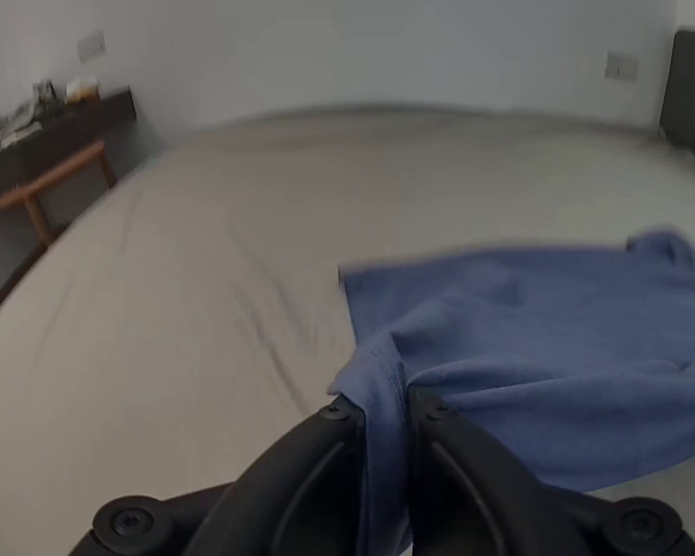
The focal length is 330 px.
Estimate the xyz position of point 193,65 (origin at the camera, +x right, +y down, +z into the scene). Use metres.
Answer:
(-0.612, -0.780, 1.018)

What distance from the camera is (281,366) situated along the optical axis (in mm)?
347

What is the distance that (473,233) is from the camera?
0.49 metres

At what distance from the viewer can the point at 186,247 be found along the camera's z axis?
0.54 meters

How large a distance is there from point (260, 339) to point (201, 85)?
1.16 m

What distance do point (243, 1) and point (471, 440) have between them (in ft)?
4.35

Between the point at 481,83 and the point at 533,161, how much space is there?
0.50 metres

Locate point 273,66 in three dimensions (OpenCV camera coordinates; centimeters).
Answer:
(-28.5, -74.3, 102.0)

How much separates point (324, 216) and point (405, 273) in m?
0.21

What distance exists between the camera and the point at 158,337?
0.39 metres

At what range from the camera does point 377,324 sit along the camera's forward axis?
0.37 m

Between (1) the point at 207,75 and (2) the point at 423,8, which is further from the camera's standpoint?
(1) the point at 207,75

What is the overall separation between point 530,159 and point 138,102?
1.48m

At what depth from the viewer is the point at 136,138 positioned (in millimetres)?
1226

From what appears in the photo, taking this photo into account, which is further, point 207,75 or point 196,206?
point 207,75

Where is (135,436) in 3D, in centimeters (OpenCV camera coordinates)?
(-22.4, 16.9, 28.6)

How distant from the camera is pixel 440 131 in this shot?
0.90 metres

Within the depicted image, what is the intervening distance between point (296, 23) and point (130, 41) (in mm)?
716

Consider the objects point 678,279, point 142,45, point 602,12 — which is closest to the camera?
point 678,279

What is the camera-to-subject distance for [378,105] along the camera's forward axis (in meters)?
1.09

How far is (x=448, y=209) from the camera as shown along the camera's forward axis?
55.4cm

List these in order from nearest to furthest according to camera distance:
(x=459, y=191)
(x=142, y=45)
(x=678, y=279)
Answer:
(x=678, y=279)
(x=459, y=191)
(x=142, y=45)

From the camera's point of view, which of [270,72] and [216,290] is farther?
[270,72]
